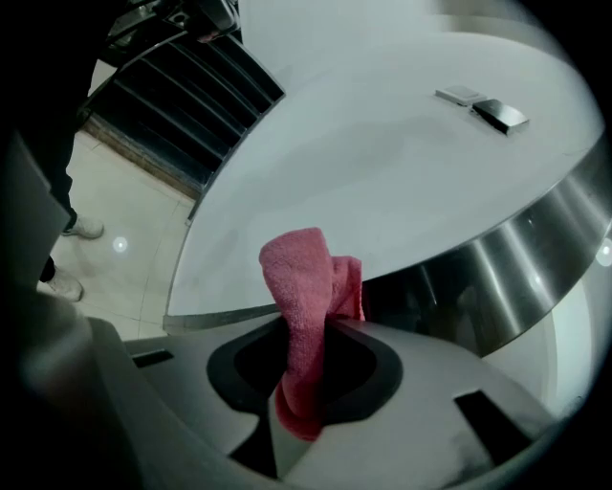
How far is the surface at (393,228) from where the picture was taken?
Somewhere near 148 mm.
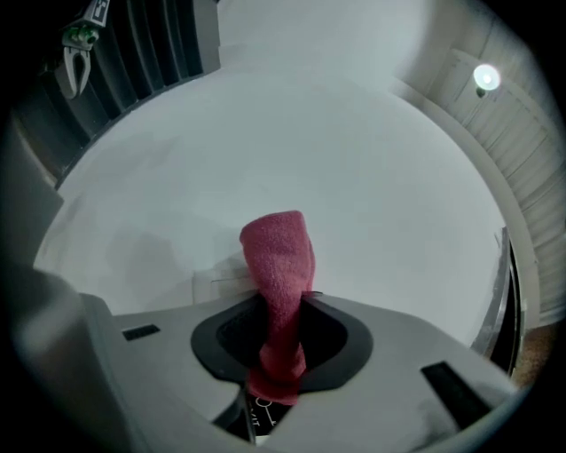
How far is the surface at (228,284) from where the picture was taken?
Somewhere near 115 mm.
